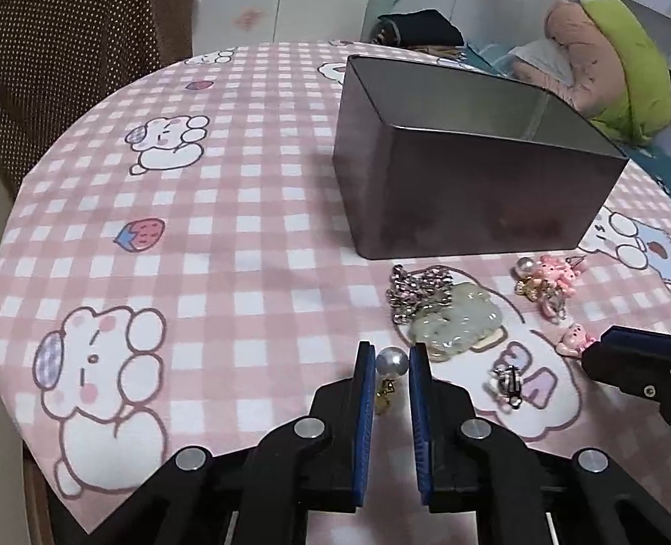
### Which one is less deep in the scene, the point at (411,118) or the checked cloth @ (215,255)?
checked cloth @ (215,255)

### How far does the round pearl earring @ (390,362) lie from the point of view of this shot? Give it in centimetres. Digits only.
12.6

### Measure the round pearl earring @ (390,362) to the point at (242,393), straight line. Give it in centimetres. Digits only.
5.4

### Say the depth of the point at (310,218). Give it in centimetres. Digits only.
19.5

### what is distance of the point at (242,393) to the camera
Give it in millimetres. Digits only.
129

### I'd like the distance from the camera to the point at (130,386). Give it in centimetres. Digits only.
12.4

